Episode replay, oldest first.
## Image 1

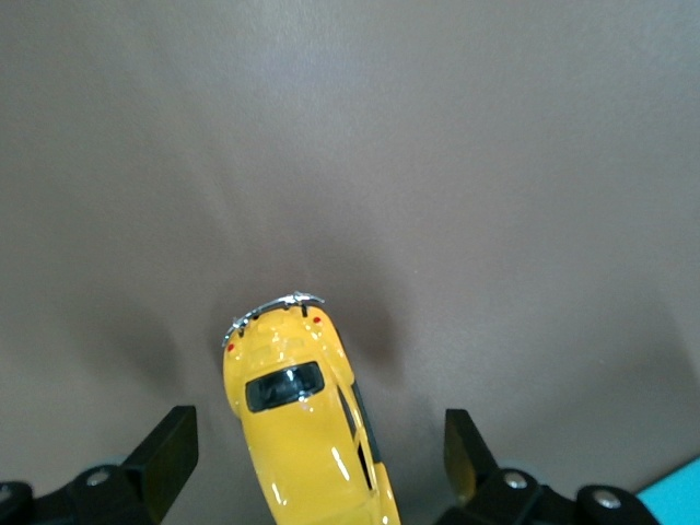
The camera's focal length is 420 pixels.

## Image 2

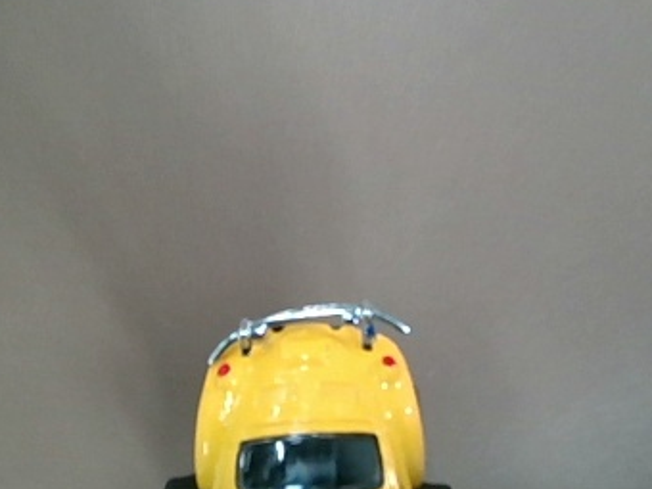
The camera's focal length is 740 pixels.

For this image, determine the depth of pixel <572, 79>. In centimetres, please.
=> 22
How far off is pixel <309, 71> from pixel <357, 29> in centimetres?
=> 2
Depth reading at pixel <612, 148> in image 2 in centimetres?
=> 22
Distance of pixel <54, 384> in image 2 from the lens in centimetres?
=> 24
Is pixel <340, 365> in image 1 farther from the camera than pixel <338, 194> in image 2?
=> nope
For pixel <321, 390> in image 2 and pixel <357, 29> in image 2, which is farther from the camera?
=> pixel <357, 29> in image 2
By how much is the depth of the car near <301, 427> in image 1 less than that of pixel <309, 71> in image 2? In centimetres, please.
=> 8
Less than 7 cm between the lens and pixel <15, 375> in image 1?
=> nope
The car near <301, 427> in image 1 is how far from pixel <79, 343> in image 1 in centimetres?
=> 9
